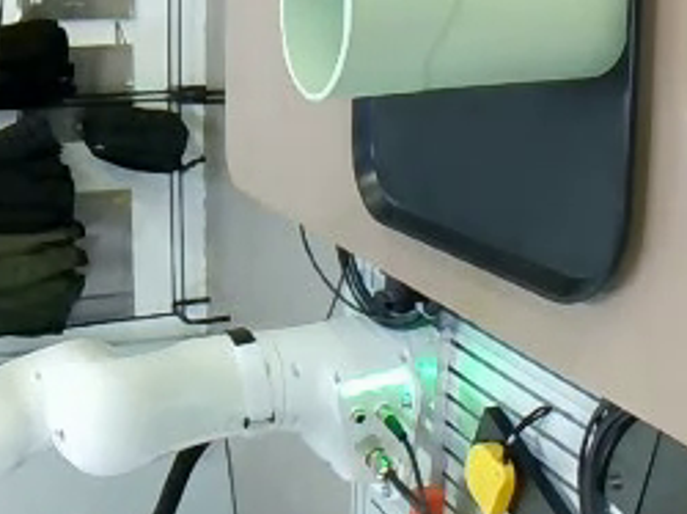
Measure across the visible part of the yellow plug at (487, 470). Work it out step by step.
Actual size ≈ 6.5 cm
Edges: (475, 445), (507, 509)
Size in the image = √((507 - 475)² + (509 - 445)²) = 72 px
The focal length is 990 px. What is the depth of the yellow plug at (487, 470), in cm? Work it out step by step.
Depth = focal length · actual size / size in the image = 990 · 6.5 / 72 = 89.4 cm
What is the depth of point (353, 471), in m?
1.06
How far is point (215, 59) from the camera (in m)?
4.29
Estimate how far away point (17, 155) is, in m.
3.83
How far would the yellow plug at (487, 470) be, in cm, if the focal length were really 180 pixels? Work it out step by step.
Depth = focal length · actual size / size in the image = 180 · 6.5 / 72 = 16.2 cm
